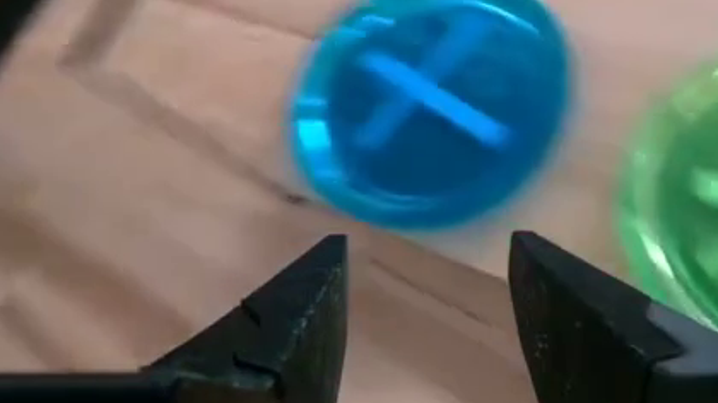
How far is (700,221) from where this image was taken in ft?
0.766

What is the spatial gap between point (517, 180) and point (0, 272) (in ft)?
1.451

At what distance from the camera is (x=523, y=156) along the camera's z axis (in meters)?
0.267

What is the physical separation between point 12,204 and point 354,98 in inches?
14.20

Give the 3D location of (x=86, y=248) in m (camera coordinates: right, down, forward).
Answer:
(-0.216, 0.037, 0.452)

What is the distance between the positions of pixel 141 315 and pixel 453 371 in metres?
0.230

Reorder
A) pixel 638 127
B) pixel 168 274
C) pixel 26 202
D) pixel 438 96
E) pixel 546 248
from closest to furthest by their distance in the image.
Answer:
pixel 546 248 → pixel 638 127 → pixel 438 96 → pixel 168 274 → pixel 26 202

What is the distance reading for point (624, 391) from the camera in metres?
0.066

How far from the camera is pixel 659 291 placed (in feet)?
0.762

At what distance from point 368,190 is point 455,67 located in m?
0.086

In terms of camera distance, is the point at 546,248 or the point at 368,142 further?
the point at 368,142

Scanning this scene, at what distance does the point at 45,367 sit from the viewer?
426 millimetres

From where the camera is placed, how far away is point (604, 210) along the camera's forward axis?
0.258 meters

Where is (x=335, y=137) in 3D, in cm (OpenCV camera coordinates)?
(-1.3, -3.8, 32.6)

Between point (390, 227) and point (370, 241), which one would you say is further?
point (370, 241)

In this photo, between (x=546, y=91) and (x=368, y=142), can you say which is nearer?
(x=546, y=91)

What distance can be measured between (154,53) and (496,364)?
0.397 metres

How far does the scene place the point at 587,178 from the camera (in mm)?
266

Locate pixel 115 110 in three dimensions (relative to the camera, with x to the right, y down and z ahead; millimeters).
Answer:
(-217, -82, 498)

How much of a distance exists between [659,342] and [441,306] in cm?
26.3

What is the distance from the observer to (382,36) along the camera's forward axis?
1.096ft

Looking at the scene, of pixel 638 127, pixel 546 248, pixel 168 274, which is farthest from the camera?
pixel 168 274

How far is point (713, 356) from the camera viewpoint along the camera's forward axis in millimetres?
61
